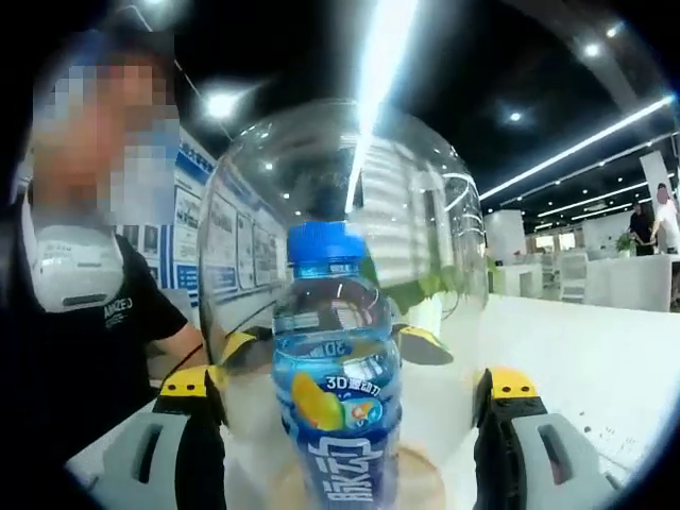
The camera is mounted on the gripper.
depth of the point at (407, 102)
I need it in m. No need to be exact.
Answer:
2.10 meters
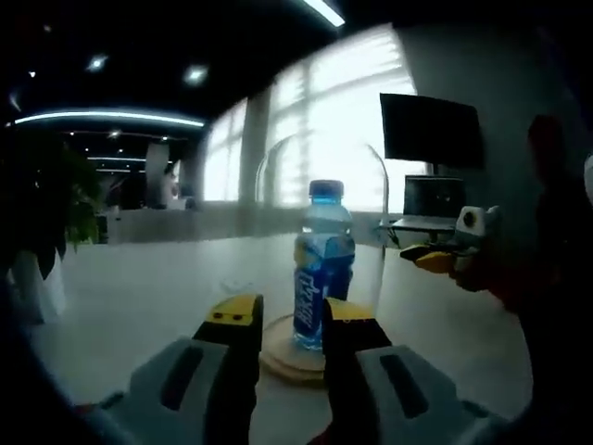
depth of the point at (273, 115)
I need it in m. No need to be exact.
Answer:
2.24 meters
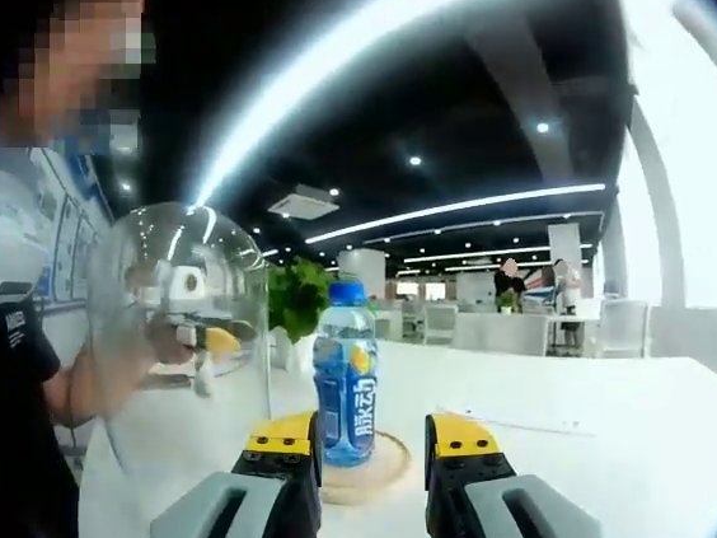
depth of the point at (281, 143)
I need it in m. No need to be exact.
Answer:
2.93 meters
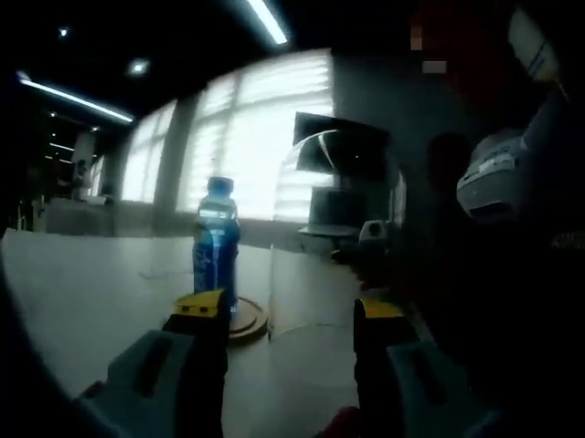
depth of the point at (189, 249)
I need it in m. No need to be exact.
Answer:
0.78 meters
